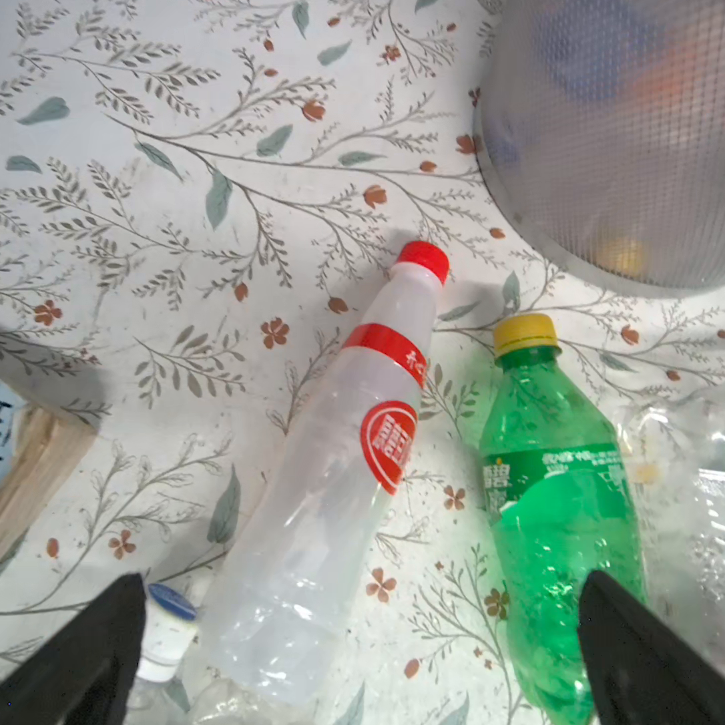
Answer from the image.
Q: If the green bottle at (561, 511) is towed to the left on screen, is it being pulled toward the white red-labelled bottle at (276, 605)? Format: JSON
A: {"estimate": "yes"}
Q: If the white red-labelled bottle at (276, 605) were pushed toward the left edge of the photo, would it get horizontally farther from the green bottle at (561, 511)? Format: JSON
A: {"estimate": "yes"}
